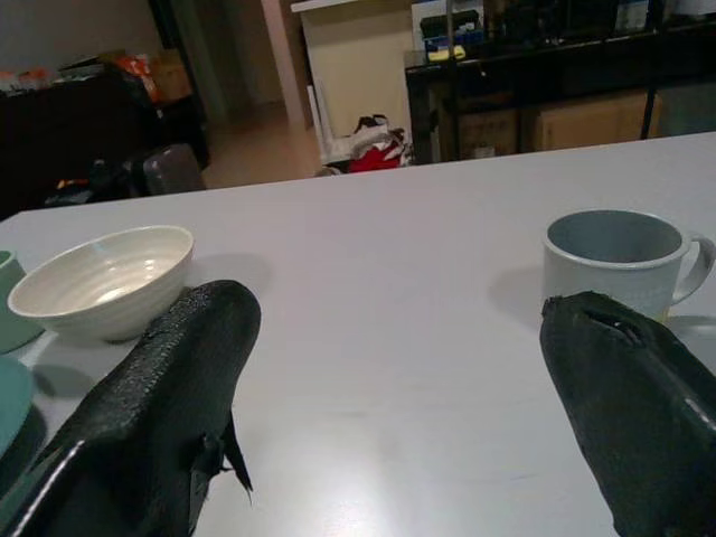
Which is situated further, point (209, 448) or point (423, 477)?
point (423, 477)

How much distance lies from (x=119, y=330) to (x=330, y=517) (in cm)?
25.8

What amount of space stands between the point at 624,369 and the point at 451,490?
198 mm

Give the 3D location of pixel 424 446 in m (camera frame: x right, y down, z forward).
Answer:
(0.038, 0.105, 0.267)

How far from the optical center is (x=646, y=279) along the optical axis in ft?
0.86

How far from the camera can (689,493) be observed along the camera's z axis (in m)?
0.06

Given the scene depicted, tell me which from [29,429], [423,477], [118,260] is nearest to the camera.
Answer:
[423,477]

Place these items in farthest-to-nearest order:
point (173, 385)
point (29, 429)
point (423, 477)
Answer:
point (29, 429) > point (423, 477) > point (173, 385)

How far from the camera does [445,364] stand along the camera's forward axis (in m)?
0.32

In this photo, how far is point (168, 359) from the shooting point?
0.07 m

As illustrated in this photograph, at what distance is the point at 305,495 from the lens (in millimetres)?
253

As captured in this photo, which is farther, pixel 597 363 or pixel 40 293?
pixel 40 293

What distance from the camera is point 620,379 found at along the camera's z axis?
0.241 ft

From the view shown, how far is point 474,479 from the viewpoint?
24.5cm

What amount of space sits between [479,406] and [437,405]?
2.6 cm

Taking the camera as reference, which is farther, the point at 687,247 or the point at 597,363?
the point at 687,247

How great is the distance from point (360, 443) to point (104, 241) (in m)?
0.35

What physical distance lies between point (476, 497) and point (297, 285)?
0.860 ft

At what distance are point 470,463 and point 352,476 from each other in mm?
67

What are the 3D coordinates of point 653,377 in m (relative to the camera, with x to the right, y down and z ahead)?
(0.043, 0.016, 0.067)

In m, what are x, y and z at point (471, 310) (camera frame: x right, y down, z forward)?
(0.090, 0.034, 0.368)

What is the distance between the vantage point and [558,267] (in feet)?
0.94

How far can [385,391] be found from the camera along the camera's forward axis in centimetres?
31.0
